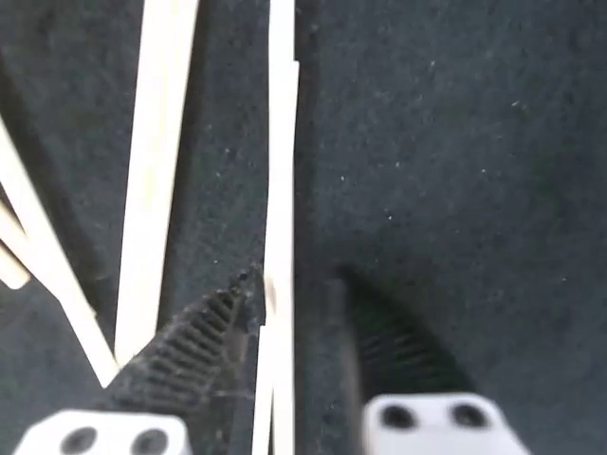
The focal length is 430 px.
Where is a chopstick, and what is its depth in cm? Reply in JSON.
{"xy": [169, 19], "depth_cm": 10.4}
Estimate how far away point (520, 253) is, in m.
0.135
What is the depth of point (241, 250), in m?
0.128
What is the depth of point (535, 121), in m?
0.120
